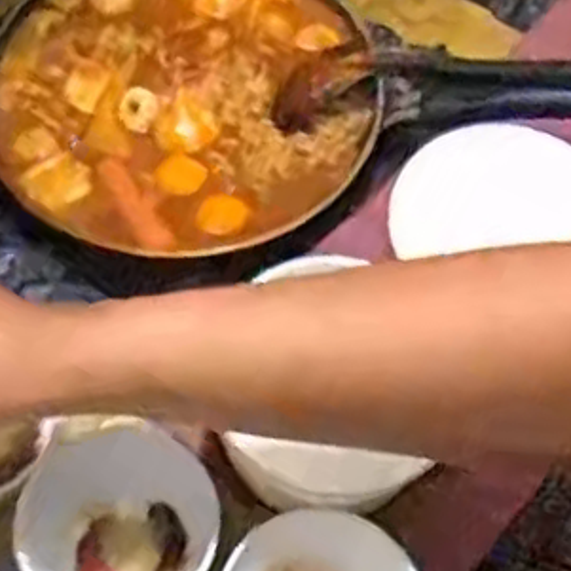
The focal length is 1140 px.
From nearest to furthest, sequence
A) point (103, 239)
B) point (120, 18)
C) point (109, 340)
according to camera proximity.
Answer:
point (109, 340)
point (103, 239)
point (120, 18)

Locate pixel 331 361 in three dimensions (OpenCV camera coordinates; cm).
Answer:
(1.8, 3.0, 45.0)

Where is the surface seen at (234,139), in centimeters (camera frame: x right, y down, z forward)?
(-3.0, -8.6, 66.8)

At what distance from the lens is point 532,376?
0.437 metres

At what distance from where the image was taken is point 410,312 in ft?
1.475

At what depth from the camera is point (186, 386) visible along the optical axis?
44.8cm

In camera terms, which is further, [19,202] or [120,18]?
[120,18]

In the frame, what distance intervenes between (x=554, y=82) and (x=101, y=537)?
0.343m

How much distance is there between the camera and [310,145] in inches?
26.37

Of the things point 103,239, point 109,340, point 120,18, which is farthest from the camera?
point 120,18

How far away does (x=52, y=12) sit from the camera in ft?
2.314

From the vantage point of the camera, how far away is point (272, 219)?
2.113 feet

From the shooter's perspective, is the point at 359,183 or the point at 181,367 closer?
the point at 181,367

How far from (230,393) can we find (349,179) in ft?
0.815

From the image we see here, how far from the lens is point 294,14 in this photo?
2.344 feet

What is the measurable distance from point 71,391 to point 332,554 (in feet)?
0.624

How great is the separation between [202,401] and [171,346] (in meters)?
0.026

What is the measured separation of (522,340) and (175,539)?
9.09 inches

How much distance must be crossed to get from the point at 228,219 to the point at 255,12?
0.153m

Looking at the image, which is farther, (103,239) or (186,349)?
(103,239)

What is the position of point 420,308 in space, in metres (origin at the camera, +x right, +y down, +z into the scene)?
(0.053, 0.009, 0.450)

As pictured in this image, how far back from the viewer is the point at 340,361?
0.450 meters

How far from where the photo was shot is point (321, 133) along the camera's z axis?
672mm
